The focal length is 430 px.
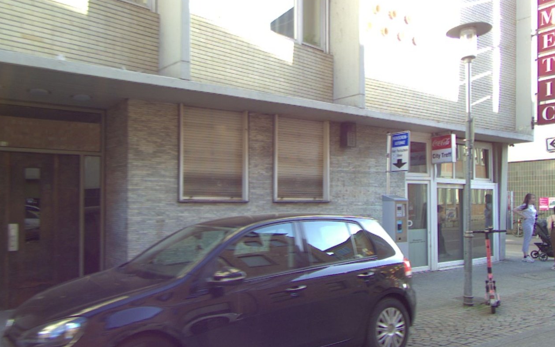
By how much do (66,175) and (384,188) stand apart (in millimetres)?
6123

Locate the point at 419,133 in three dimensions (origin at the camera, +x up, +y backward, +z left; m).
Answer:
(0.85, -10.26, -3.21)

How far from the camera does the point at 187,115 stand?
23.5ft

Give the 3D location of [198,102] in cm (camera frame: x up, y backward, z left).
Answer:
(115, -726, 133)

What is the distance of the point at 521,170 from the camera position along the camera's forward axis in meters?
23.7

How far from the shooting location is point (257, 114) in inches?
308

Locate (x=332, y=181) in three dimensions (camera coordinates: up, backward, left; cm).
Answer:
(-16, -870, -106)

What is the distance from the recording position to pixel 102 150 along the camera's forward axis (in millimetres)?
6994

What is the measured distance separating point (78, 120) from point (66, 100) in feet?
5.90

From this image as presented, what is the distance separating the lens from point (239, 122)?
25.2 ft

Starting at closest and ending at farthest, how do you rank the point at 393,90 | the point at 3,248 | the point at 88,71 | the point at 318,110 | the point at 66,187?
the point at 88,71
the point at 3,248
the point at 66,187
the point at 318,110
the point at 393,90

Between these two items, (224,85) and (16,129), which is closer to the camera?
(224,85)

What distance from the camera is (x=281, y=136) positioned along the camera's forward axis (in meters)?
8.18

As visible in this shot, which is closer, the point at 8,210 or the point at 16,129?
the point at 8,210

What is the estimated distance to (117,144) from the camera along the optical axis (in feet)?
21.7

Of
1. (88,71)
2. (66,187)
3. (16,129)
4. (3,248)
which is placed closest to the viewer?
(88,71)

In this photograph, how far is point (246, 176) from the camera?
301 inches

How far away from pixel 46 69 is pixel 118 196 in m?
2.13

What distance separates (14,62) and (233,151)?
366cm

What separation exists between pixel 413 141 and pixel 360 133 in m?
2.10

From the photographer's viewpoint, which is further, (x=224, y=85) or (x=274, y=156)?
(x=274, y=156)

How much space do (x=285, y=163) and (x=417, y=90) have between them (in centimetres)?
377

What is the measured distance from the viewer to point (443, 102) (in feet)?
34.8
